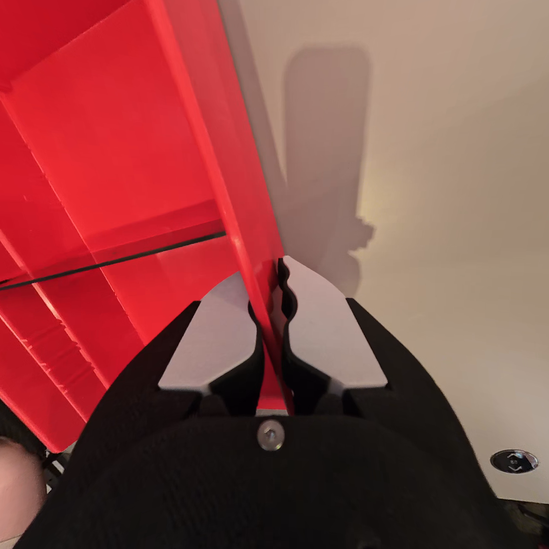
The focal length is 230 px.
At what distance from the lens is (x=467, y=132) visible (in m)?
0.129

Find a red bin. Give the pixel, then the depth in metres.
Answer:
(119,148), 0.170 metres

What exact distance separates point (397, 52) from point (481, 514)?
0.597 ft

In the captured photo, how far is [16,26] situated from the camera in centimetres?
13.5

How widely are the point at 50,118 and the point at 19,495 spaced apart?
0.647m

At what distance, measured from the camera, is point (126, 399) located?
0.061 m

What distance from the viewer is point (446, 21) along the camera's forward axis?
11.3cm

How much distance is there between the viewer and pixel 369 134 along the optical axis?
0.139m

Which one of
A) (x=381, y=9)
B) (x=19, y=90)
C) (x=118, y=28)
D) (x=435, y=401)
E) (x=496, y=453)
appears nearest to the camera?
(x=435, y=401)

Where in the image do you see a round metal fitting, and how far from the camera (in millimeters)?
[514,465], 218 millimeters

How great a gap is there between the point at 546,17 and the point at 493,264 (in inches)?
4.84

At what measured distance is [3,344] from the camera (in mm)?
163

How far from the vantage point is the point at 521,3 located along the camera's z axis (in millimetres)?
106

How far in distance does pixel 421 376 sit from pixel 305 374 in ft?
0.108

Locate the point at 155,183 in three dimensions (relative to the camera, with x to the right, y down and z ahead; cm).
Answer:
(-9.0, -6.9, 17.5)

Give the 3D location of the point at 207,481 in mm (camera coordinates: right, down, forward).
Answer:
(-13, 39, 44)

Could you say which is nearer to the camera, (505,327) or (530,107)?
(530,107)

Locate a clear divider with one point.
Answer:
[113, 261]

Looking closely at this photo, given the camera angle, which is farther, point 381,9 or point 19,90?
point 19,90

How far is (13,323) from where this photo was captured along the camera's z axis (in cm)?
16.8
